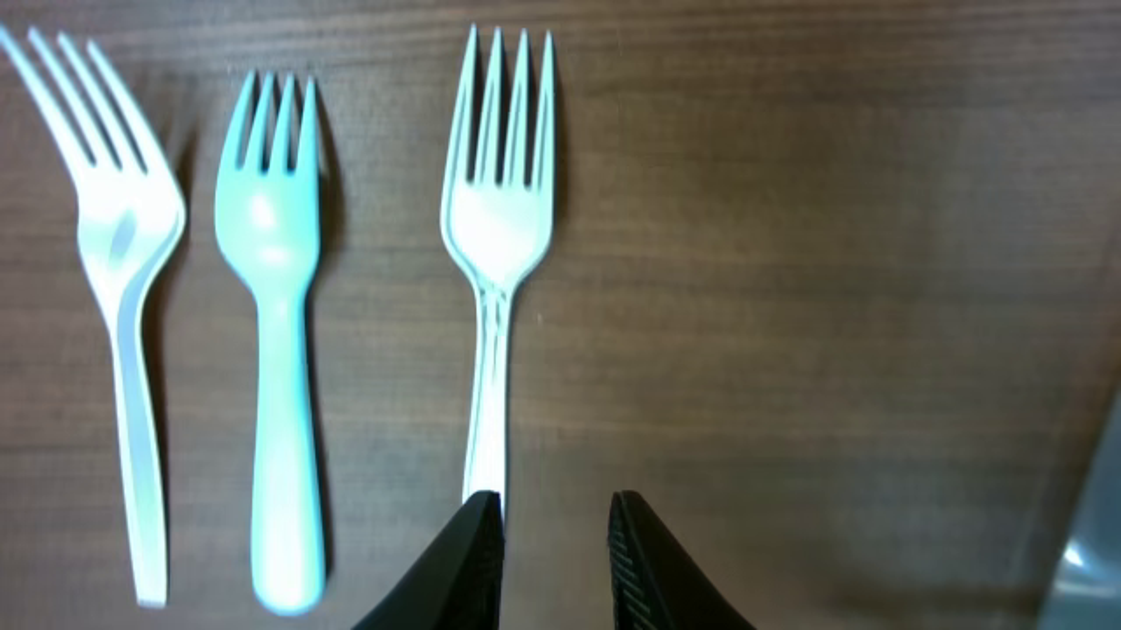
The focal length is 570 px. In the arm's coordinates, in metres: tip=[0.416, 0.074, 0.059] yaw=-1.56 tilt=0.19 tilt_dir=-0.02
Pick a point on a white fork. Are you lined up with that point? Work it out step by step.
White fork: pixel (130, 198)
Going straight down, the gripper lands at: (557, 367)
Gap right in the image ~ -0.111 m
Gap up in the image ~ 0.047 m
Image right, in the arm's axes = (cos(yaw), sin(yaw)) = (cos(-1.56), sin(-1.56)) = (0.011, -1.000)
Image up, in the arm's axes = (-sin(yaw), cos(yaw)) = (1.000, 0.011)
Move = gap right * image right + gap up * image up = -0.111 * (0.011, -1.000) + 0.047 * (1.000, 0.011) = (0.046, 0.112) m
New position = tip + move = (0.416, 0.074) + (0.046, 0.112) = (0.462, 0.186) m
Distance to move = sqrt(0.046**2 + 0.112**2) = 0.121 m
Lined up (within 0.02 m)? 0.121 >= 0.02, so no
